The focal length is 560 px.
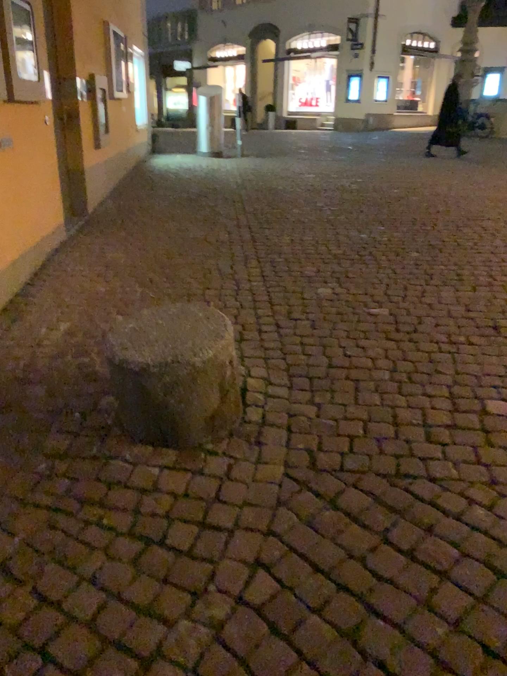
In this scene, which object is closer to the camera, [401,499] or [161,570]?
[161,570]

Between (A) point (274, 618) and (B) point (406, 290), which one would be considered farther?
(B) point (406, 290)

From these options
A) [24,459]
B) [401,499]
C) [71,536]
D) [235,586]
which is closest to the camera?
[235,586]

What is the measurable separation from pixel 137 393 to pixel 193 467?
13.0 inches

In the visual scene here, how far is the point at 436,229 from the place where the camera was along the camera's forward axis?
4.97 meters

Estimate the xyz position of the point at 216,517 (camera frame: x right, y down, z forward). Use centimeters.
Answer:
(-11, 60, 177)

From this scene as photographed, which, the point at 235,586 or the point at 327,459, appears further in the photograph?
the point at 327,459

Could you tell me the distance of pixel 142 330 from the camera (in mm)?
2121

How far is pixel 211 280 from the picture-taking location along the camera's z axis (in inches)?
149

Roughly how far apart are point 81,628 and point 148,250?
3297 millimetres

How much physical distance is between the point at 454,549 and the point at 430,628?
28cm

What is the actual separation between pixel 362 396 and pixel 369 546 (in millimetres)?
861

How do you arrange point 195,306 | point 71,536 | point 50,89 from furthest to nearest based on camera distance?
point 50,89
point 195,306
point 71,536

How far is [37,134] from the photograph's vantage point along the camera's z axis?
365cm

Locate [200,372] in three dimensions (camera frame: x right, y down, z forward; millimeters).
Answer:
(-185, 149, 1984)

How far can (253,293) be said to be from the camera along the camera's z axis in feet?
11.7

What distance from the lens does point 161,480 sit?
1920 millimetres

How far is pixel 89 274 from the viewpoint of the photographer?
3789 millimetres

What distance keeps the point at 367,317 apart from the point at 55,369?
67.1 inches

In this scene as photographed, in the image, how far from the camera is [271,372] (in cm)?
261

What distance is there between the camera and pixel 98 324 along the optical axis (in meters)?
3.03

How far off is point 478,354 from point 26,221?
2.80 m

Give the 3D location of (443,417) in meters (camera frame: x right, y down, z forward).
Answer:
(0.77, 0.35, 2.24)
